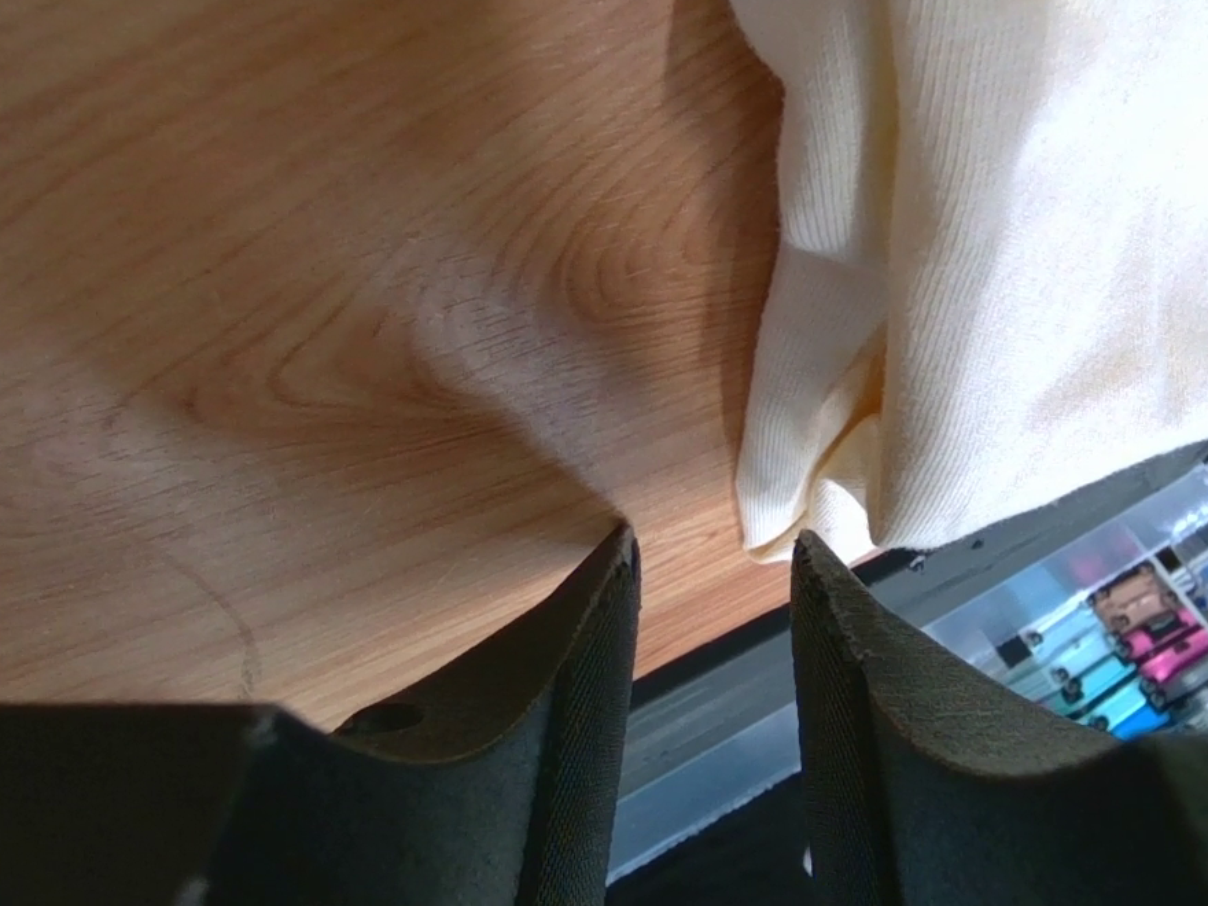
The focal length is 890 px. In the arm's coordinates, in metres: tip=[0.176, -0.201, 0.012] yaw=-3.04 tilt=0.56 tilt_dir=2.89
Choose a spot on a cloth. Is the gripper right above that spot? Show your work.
Cloth: pixel (1177, 158)
Going straight down, the gripper lands at: (685, 502)
Error right in the image ~ 0.057 m
Error up in the image ~ 0.066 m
Image right, in the arm's axes = (cos(yaw), sin(yaw)) = (cos(-3.04), sin(-3.04)) = (-0.995, -0.101)
Image up, in the arm's axes = (-sin(yaw), cos(yaw)) = (0.101, -0.995)
Move = error right * image right + error up * image up = 0.057 * (-0.995, -0.101) + 0.066 * (0.101, -0.995) = (-0.050, -0.071) m
New position = tip + move = (0.176, -0.201) + (-0.050, -0.071) = (0.126, -0.272) m
Distance to move = sqrt((-0.050)**2 + (-0.071)**2) = 0.087 m
Lined up (within 0.02 m)? 0.087 >= 0.02, so no
